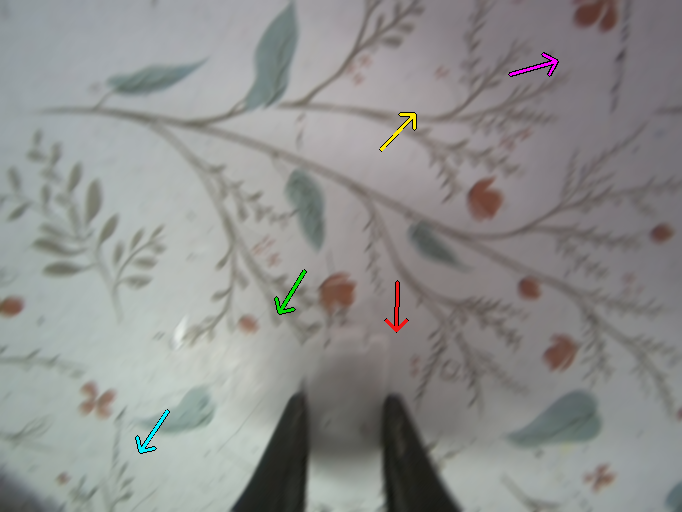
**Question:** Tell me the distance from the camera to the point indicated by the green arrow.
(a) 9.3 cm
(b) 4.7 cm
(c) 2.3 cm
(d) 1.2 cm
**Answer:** (a)

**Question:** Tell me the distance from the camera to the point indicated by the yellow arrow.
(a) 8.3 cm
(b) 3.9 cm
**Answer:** (a)

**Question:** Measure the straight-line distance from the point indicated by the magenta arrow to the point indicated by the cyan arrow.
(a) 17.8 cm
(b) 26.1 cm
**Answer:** (a)

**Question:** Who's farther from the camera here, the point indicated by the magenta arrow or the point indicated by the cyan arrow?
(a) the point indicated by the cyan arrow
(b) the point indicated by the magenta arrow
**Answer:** (a)

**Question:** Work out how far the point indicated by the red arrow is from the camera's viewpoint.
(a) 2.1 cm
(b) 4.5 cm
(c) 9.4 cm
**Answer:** (c)

